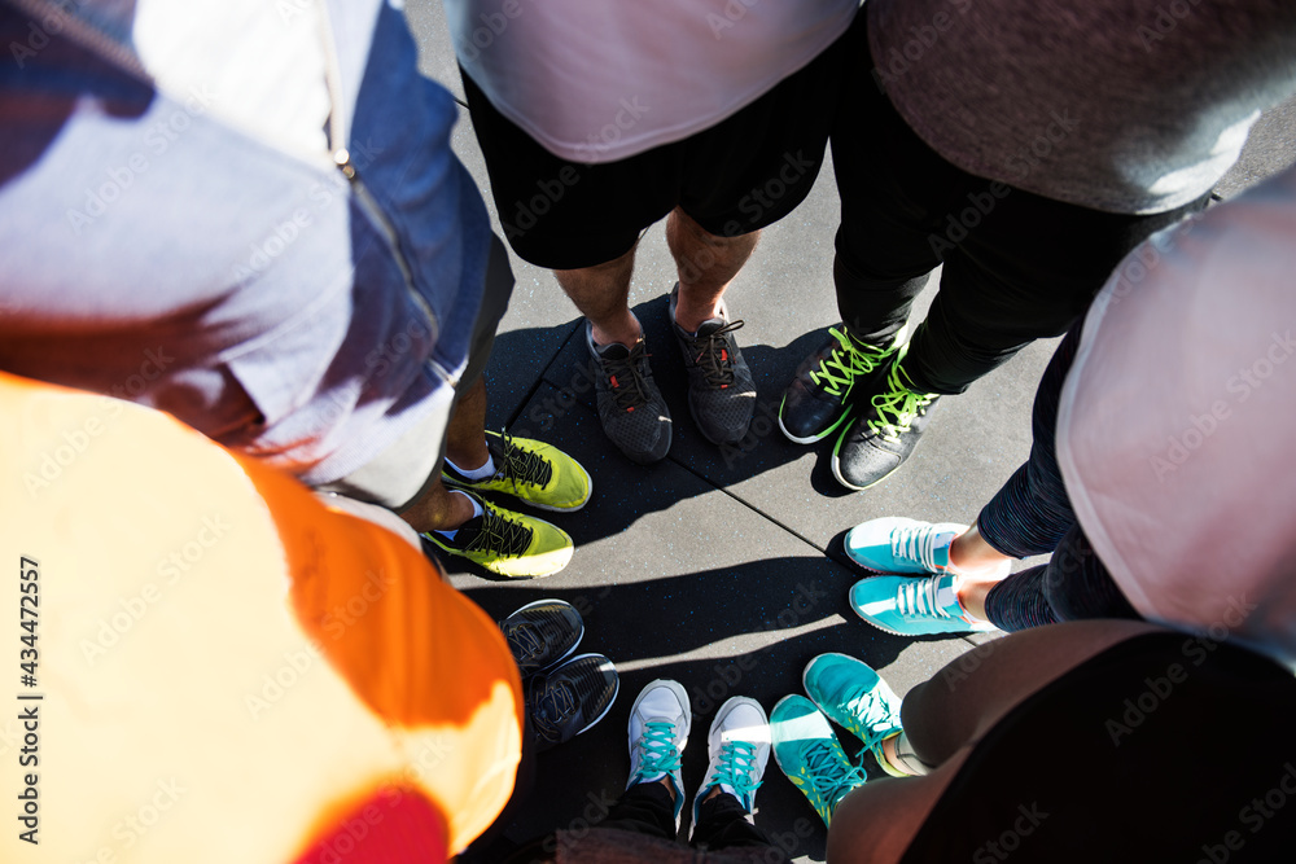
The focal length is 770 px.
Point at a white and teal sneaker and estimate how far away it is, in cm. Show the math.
Pixel: (660, 736)
Edges: (660, 679), (675, 828)
Span in pixels = sqrt((675 - 660)^2 + (828 - 679)^2) = 150 px
True span: about 23.7 cm
Distance from the camera = focal length * true span / span in pixels = 770 * 23.7 / 150 = 121.7 cm
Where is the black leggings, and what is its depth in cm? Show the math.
Pixel: (967, 235)
Edges: (835, 165), (1072, 320)
Span in pixels = sqrt((1072 - 835)^2 + (320 - 165)^2) = 283 px
True span: about 33.1 cm
Distance from the camera = focal length * true span / span in pixels = 770 * 33.1 / 283 = 90.1 cm
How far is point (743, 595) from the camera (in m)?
1.335
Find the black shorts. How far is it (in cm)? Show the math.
Pixel: (662, 175)
Edges: (499, 210), (826, 136)
Span in pixels = sqrt((826 - 499)^2 + (210 - 136)^2) = 335 px
True span: about 40.0 cm
Distance from the camera = focal length * true span / span in pixels = 770 * 40.0 / 335 = 91.9 cm
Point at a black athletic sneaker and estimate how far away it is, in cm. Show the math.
Pixel: (716, 377)
Edges: (678, 283), (735, 443)
Span in pixels = sqrt((735 - 678)^2 + (443 - 283)^2) = 170 px
True span: about 30.5 cm
Distance from the camera = focal length * true span / span in pixels = 770 * 30.5 / 170 = 138.1 cm
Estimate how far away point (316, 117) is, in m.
0.638
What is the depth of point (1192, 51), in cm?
65.8
